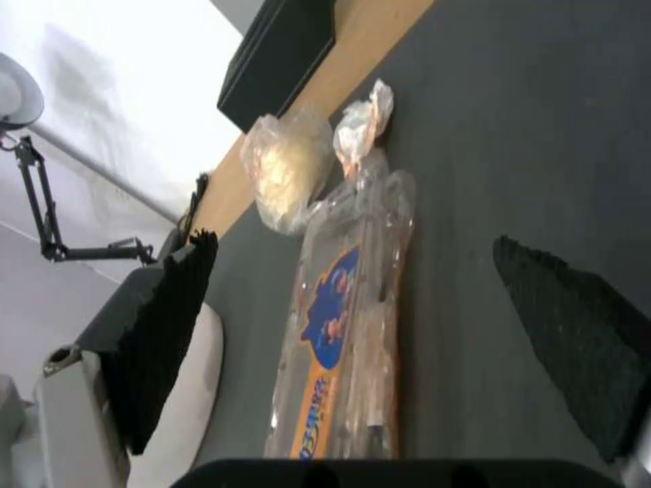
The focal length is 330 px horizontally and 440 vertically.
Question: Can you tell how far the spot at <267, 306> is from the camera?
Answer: approx. 36.3 cm

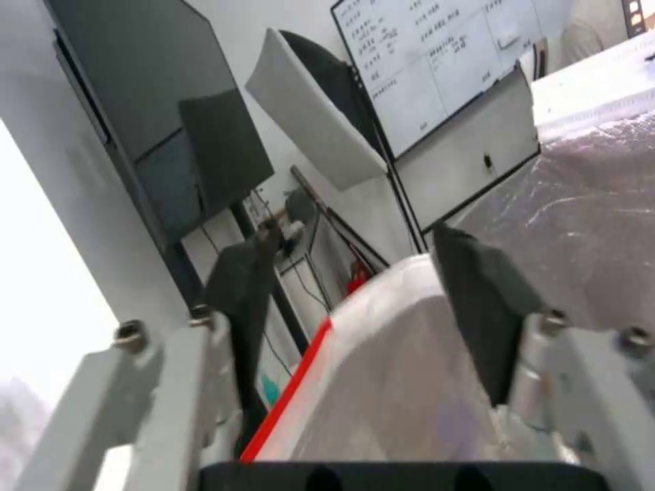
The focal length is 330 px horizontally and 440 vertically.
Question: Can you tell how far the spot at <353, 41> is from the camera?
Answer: approx. 253.1 cm

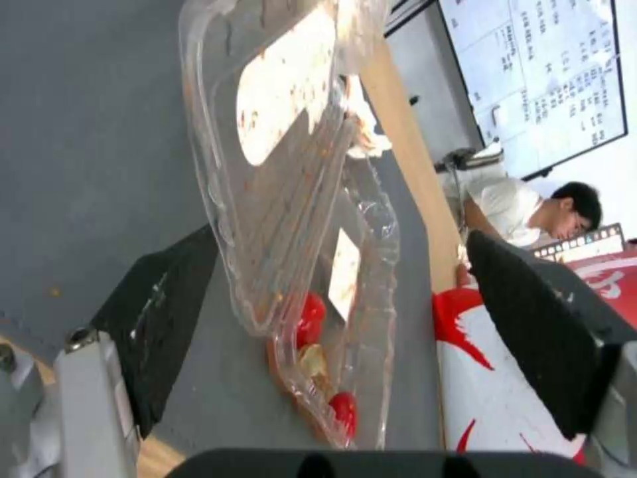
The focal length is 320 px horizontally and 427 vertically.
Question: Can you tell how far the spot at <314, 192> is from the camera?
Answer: approx. 24.2 cm

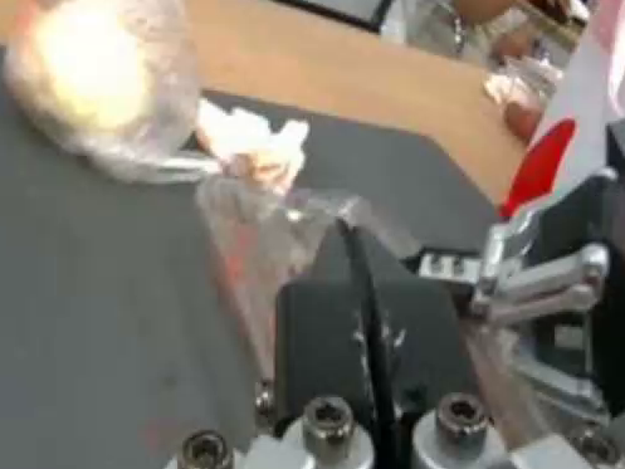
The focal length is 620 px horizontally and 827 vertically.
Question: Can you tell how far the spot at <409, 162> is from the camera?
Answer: approx. 52.5 cm

